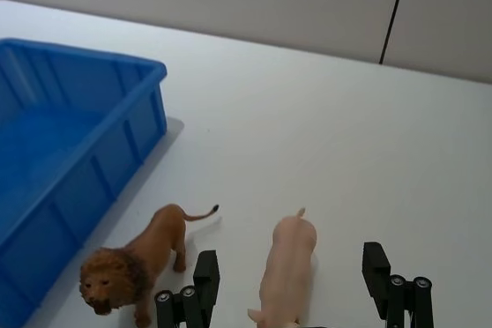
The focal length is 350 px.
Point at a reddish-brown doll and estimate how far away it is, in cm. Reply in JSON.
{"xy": [133, 264], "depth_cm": 18.7}
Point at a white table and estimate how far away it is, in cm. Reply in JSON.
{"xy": [458, 159], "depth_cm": 35.8}
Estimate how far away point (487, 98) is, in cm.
44.7
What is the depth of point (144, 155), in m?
0.33
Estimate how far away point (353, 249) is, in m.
0.27
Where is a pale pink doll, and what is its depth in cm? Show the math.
Location: (290, 268)
Endpoints: (267, 265), (311, 279)
Size in pixels = √((311 - 267)² + (279 - 265)²) = 46 px
Physical size ≈ 3.0 cm
Depth = focal length × physical size / size in pixels = 350 × 3.0 / 46 = 22.8 cm
